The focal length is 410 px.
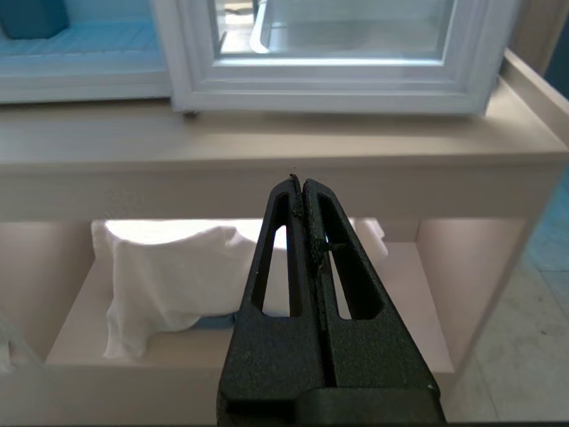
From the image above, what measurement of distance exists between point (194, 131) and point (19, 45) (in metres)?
0.361

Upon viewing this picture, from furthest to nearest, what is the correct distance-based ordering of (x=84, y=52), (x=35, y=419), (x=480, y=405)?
(x=480, y=405), (x=35, y=419), (x=84, y=52)

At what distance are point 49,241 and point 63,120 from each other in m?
0.400

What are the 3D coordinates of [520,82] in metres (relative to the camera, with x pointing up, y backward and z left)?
(0.174, -0.556, -0.311)

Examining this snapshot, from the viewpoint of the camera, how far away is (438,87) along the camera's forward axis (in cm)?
47.6

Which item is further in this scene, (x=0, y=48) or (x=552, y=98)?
(x=0, y=48)

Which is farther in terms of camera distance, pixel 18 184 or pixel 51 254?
pixel 51 254

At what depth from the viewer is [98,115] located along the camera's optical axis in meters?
0.554

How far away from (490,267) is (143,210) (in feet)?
1.732

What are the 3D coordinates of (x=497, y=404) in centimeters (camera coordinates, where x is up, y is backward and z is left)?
(-53.5, -117.0, -59.4)

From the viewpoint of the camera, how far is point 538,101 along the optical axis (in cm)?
52.3

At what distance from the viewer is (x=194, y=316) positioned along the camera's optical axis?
82.9cm

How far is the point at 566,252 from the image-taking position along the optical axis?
1.548 m

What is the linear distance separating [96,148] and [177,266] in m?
0.317

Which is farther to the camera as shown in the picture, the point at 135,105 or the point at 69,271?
the point at 69,271

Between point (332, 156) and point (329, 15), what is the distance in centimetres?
45.5

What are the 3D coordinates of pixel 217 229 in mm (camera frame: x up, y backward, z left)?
(-28, -736, 120)

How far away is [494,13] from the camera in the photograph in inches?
16.50

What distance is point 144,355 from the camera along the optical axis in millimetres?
828

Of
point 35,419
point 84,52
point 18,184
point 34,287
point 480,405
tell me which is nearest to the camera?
point 18,184

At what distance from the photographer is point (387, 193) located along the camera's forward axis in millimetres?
507

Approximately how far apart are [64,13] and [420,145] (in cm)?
61.2

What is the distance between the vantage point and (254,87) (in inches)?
19.45
